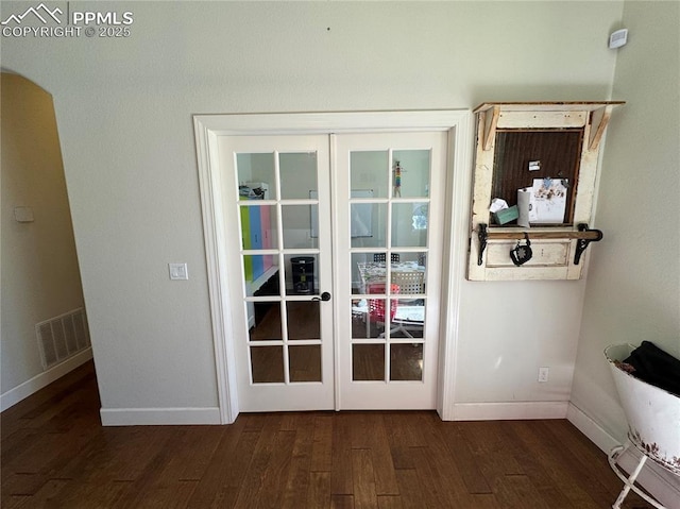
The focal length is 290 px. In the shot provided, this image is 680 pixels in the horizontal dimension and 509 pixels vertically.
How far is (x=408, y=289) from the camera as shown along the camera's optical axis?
2135 millimetres

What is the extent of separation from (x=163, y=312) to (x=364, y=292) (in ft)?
4.68

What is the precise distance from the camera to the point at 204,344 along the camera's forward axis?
6.85ft

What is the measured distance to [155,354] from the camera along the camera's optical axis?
2.10 meters

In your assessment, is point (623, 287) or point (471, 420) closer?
point (623, 287)

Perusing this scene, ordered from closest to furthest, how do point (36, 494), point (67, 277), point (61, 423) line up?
point (36, 494) → point (61, 423) → point (67, 277)

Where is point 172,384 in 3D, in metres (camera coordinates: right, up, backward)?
(-1.21, -0.94, -2.13)

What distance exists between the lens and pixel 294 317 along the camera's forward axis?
2.18 meters

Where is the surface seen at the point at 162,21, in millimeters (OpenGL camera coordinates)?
(-1058, 1384, -1748)

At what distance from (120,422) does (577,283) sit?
3.41 metres

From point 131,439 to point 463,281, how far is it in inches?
100

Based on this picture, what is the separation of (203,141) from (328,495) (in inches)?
86.6

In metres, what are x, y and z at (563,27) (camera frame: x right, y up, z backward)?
(1.33, 1.35, -1.75)

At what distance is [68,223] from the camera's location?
9.51 feet

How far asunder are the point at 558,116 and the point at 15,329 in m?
4.30

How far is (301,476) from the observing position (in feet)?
5.72

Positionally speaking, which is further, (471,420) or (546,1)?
(471,420)

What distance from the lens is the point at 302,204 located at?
2.02 meters

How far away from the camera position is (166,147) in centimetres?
186

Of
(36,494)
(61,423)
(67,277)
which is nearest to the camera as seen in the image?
(36,494)

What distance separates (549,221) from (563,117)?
24.7 inches

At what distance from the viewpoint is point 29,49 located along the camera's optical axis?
176 cm
